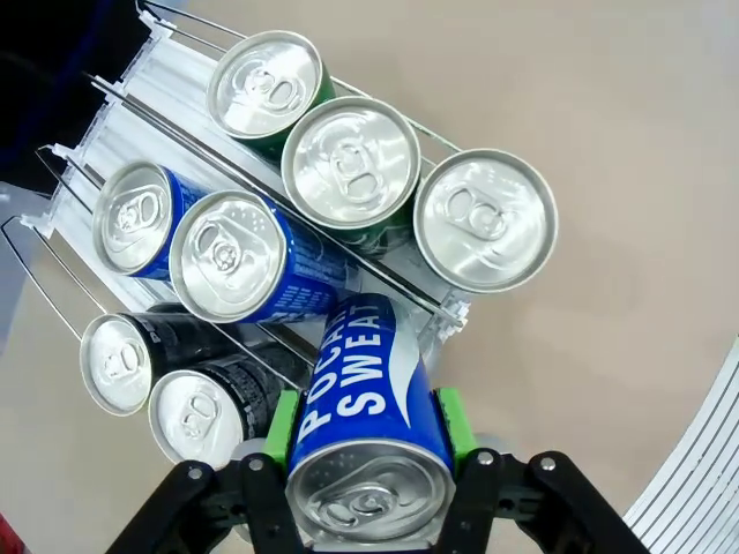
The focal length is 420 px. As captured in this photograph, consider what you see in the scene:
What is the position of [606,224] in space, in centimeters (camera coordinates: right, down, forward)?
(17.3, -4.1, 27.0)

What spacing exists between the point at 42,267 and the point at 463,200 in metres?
0.411

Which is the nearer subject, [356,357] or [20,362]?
[356,357]

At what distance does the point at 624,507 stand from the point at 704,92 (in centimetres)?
36.9

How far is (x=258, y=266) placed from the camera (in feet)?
0.481

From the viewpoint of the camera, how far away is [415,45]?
289 mm

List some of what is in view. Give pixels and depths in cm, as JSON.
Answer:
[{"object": "tilted blue aluminium can", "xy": [366, 403], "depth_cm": 11.3}]

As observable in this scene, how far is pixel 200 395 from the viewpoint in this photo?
17.0 cm

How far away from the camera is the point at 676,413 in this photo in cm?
25.9

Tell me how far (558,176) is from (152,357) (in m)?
0.283

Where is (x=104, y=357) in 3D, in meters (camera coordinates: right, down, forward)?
(-0.136, 0.039, 0.179)

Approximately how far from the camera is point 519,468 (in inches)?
3.97

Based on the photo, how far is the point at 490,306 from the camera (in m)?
0.279

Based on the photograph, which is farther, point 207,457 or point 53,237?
point 53,237

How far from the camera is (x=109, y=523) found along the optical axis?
0.316 m

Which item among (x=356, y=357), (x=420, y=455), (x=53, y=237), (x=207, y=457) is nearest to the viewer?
(x=420, y=455)

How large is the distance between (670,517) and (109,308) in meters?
0.536

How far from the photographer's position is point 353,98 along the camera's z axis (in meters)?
0.148
